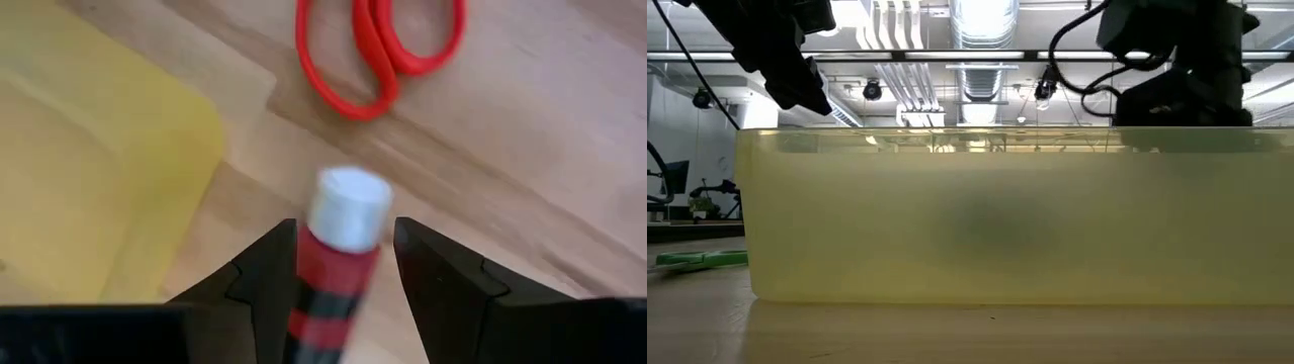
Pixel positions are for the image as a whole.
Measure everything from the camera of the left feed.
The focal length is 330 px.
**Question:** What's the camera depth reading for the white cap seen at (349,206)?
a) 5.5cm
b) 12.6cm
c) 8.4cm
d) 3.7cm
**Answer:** b

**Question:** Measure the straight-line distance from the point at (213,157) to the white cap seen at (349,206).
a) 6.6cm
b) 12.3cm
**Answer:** a

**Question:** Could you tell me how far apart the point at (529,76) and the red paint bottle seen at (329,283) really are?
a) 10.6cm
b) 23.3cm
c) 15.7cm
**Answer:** a

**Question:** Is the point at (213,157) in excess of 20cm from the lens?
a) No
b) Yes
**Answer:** a

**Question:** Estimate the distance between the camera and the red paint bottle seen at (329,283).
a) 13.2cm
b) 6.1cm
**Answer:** a

